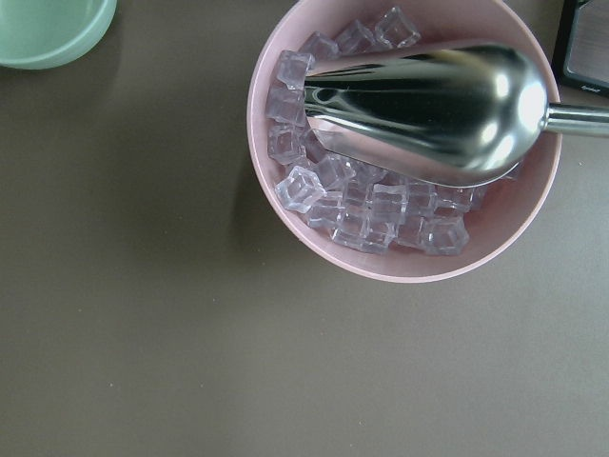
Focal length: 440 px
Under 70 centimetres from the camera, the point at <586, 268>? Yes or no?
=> Yes.
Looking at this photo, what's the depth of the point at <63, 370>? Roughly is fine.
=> Estimated at 34 centimetres.
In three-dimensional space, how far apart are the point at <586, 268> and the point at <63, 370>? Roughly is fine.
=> Looks like 44 centimetres.
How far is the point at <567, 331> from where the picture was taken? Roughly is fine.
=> The depth is 38 centimetres.
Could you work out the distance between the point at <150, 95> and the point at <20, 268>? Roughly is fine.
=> Best guess: 17 centimetres.
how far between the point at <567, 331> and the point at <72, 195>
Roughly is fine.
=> I'd say 43 centimetres.
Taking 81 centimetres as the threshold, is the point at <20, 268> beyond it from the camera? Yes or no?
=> No.
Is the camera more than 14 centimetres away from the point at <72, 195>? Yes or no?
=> Yes.
